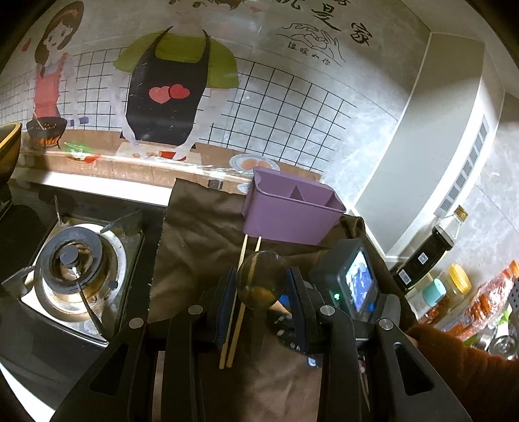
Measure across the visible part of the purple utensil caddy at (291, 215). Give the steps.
Physical size ≈ 13.4 cm
Edges: (285, 241), (302, 178)
Apparent size = √((302 − 285)² + (241 − 178)²) = 65 px
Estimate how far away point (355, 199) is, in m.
0.541
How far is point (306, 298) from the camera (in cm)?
8.7
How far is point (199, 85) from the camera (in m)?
0.308
